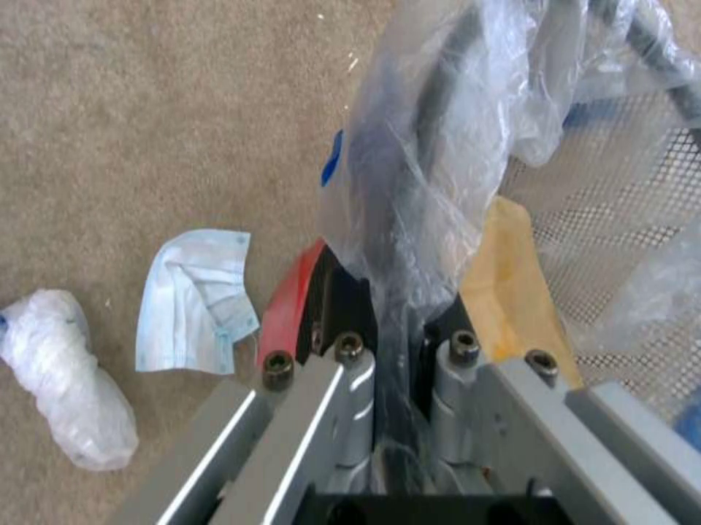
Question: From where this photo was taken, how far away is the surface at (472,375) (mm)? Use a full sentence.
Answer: The surface at (472,375) has a depth from the camera of 89 millimeters.

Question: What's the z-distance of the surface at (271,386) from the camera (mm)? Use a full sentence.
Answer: In camera coordinates, the surface at (271,386) has a depth of 86 millimeters.

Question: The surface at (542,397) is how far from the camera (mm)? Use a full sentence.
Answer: The surface at (542,397) lies at roughly 71 millimeters from the camera.

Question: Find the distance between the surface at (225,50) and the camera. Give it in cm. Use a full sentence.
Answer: The distance from the camera to the surface at (225,50) is 40.8 centimeters.

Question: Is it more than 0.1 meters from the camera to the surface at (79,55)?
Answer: Yes.

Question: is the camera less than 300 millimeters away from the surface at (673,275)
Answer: Yes.

